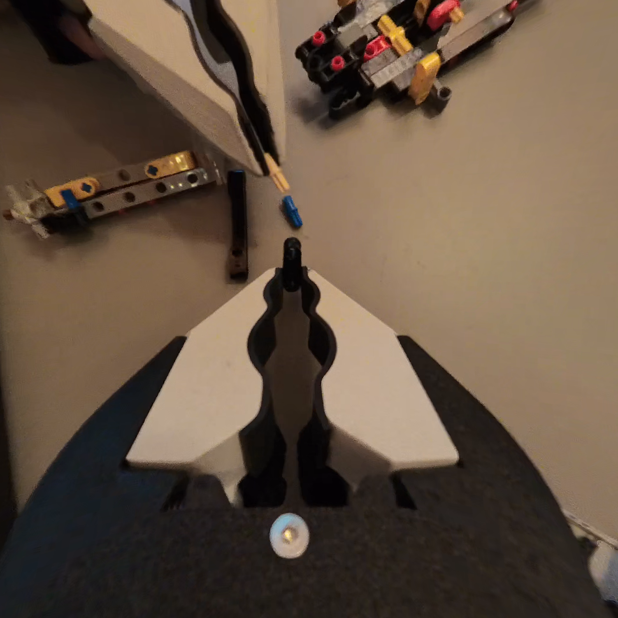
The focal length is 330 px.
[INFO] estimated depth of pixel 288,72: 0.180 meters
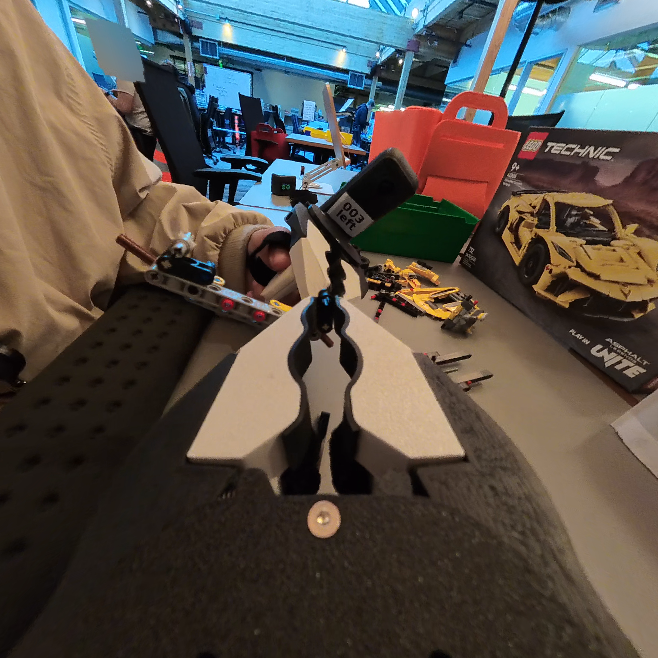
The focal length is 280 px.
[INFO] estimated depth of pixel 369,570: 0.044 meters
